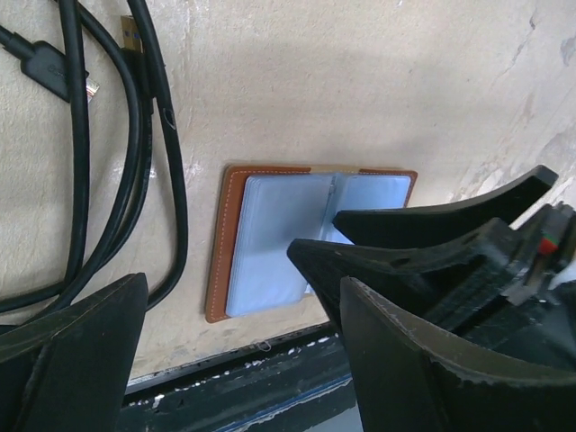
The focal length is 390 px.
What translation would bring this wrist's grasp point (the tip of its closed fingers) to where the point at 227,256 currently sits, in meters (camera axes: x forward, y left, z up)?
(0.084, 0.019, 0.001)

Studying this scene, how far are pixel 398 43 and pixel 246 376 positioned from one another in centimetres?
25.6

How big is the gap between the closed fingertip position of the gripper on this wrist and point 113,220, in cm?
6.6

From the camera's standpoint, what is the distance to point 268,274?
0.25 m

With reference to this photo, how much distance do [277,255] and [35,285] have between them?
0.446 ft

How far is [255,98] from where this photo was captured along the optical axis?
20.4 cm

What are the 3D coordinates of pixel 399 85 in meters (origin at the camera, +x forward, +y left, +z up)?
(0.262, -0.073, 0.087)

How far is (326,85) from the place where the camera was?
0.23 metres

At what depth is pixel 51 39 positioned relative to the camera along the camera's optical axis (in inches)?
5.57

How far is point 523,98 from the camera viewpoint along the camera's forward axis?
35.8cm

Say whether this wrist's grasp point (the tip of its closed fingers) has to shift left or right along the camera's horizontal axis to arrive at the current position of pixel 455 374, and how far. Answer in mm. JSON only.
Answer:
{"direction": "right", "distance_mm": 45}

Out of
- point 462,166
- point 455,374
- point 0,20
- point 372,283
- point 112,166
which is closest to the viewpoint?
point 455,374

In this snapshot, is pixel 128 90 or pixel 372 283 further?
pixel 372 283

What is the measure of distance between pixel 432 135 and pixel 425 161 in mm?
21

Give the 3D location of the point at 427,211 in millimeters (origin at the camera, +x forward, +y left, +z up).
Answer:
(222, -77, 2)

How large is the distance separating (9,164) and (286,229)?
150 millimetres

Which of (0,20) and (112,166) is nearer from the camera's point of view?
(0,20)

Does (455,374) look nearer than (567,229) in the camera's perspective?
Yes

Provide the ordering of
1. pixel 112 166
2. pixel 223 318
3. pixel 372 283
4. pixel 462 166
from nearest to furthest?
pixel 112 166
pixel 372 283
pixel 223 318
pixel 462 166

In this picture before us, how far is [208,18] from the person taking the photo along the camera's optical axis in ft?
0.57

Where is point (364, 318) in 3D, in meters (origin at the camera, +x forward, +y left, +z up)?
(0.114, -0.022, -0.030)

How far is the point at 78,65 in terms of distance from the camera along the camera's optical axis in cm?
14.0

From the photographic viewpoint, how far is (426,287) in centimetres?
17.3

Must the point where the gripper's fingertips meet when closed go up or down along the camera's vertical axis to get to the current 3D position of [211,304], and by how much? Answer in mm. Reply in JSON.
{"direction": "down", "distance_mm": 30}

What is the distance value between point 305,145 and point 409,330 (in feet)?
0.53

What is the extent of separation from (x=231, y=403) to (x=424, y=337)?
250 mm

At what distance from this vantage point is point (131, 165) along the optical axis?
162 mm
